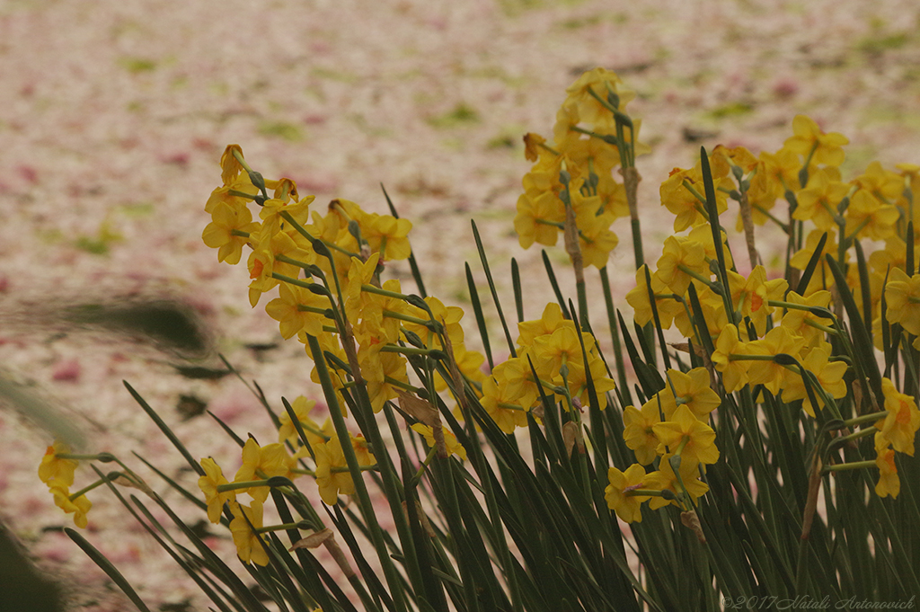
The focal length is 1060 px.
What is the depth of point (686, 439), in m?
0.565
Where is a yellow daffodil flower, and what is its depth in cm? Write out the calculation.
Location: (212, 489)
Edge pixels: (208, 457), (219, 521)
Size in pixels = √((219 − 208)² + (521 − 457)²) = 65 px
Physical size ≈ 3.6 cm
Depth = focal length × physical size ÷ size in pixels = 1060 × 3.6 ÷ 65 = 58.7 cm
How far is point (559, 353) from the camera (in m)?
0.599
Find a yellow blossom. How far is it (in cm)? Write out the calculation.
Location: (688, 436)
Edge pixels: (664, 421), (718, 458)
Size in pixels = √((718 − 664)² + (458 − 421)²) = 65 px
Physical size ≈ 3.4 cm
Depth = focal length × physical size ÷ size in pixels = 1060 × 3.4 ÷ 65 = 55.4 cm
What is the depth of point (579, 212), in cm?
70.4
